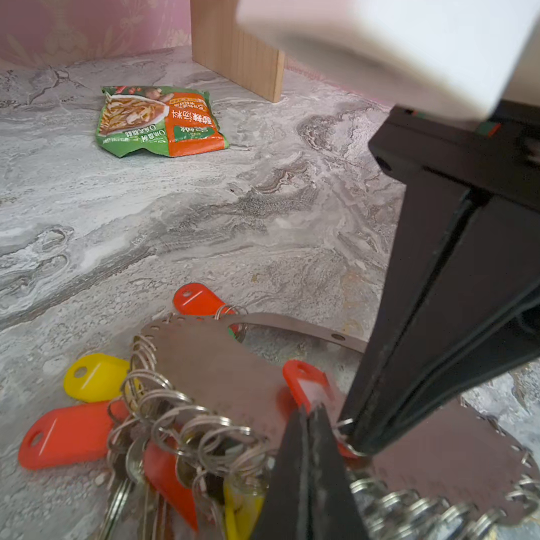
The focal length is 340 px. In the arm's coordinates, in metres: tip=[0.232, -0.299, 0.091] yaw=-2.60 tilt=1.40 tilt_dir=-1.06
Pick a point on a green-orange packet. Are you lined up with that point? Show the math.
Green-orange packet: pixel (160, 119)
Where the gripper would land if lowered straight down: (306, 429)
Offset right in the picture ≈ -0.146 m
Offset up in the picture ≈ 0.316 m
Picture right, in the arm's axes = (cos(yaw), sin(yaw)) = (cos(-2.60), sin(-2.60)) = (-0.857, -0.516)
Picture up, in the arm's axes = (-sin(yaw), cos(yaw)) = (0.516, -0.857)
Move = offset right × picture right + offset up × picture up = -0.146 × (-0.857, -0.516) + 0.316 × (0.516, -0.857) = (0.288, -0.195) m
New position = tip + move = (0.232, -0.299) + (0.288, -0.195) = (0.520, -0.494) m
Length of the move = √(0.288² + (-0.195)²) = 0.348 m
Lined up (within 0.02 m)? 0.348 ≥ 0.02, so no
